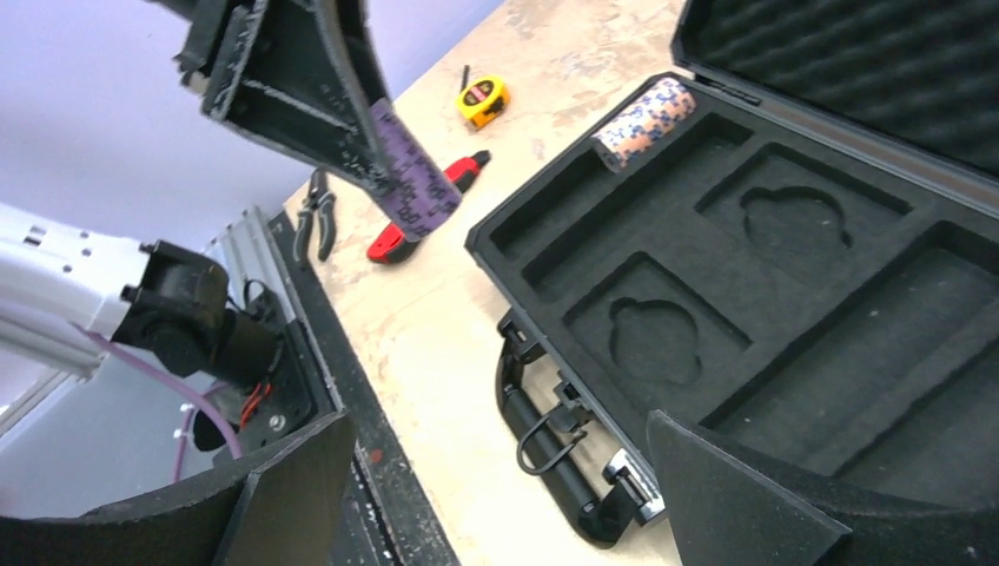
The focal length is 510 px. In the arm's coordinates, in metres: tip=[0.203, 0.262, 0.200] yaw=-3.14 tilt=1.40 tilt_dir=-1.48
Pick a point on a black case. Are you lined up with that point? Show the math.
Black case: pixel (747, 283)
Where the gripper would land if lowered straight down: (635, 518)
Offset right in the picture ≈ 0.082 m
Offset up in the picture ≈ 0.108 m
Picture right, in the arm's axes = (cos(yaw), sin(yaw)) = (cos(-3.14), sin(-3.14)) = (-1.000, -0.002)
Picture up, in the arm's axes = (-sin(yaw), cos(yaw)) = (0.002, -1.000)
Move = offset right * picture right + offset up * picture up = 0.082 * (-1.000, -0.002) + 0.108 * (0.002, -1.000) = (-0.082, -0.108) m
Goal = tip + move = (0.203, 0.262) + (-0.082, -0.108) = (0.121, 0.154) m
Length of the move = sqrt((-0.082)^2 + (-0.108)^2) = 0.136 m
Lined up (within 0.02 m)? 0.136 >= 0.02, so no
